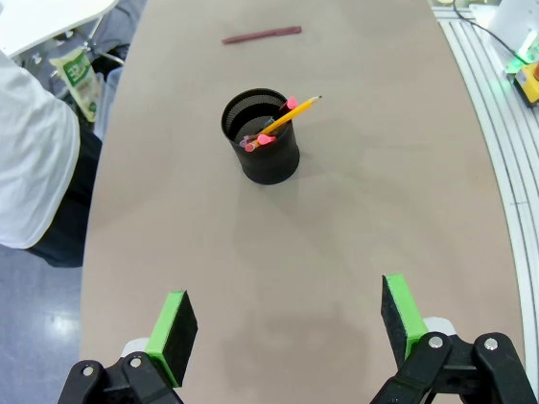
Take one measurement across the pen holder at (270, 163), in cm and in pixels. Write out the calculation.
True size ≈ 12.2 cm
Edges: (248, 91), (271, 183)
Size in the image = √((271 − 248)² + (183 − 91)²) = 95 px
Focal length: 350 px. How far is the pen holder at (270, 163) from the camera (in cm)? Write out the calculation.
Distance = focal length × true size ÷ size in the image = 350 × 12.2 ÷ 95 = 44.9 cm
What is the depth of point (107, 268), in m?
0.450
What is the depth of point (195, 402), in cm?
37.0
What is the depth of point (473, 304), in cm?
36.8
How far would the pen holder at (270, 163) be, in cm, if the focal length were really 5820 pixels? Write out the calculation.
Distance = focal length × true size ÷ size in the image = 5820 × 12.2 ÷ 95 = 747.4 cm
